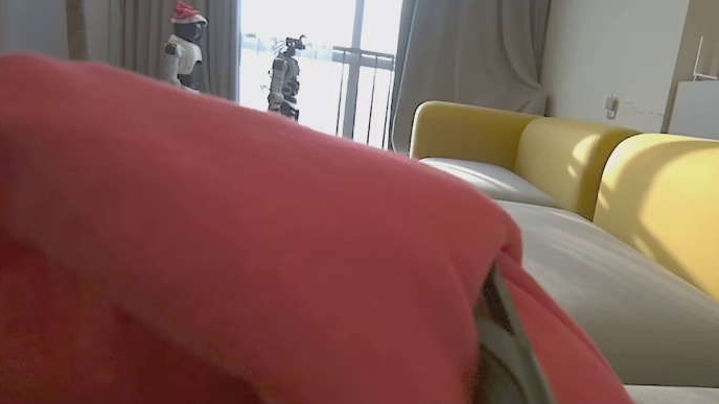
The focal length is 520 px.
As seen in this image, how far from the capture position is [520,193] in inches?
77.09

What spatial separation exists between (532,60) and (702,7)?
77.83 inches

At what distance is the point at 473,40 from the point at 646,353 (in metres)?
3.38

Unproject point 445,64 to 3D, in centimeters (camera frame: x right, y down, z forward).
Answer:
(64.5, -103.3, 379.8)

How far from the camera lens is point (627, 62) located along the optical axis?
2.31m

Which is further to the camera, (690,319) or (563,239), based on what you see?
(563,239)

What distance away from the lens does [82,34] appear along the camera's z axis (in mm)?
2961

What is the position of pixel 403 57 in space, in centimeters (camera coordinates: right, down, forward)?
(33.5, -108.4, 385.4)

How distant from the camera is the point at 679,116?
1.80 meters

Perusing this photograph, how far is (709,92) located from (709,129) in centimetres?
14.2

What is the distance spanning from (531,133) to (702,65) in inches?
39.16

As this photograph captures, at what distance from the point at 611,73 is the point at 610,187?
115.8 cm

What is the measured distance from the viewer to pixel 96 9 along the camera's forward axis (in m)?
3.43

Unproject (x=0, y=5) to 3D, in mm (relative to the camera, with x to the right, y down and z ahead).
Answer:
(-1710, -950, 2698)

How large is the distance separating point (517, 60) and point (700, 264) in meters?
3.00

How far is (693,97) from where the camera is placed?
1.71m

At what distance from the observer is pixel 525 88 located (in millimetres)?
3731

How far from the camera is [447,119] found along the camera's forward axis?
3.06 meters

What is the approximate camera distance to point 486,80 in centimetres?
377.7
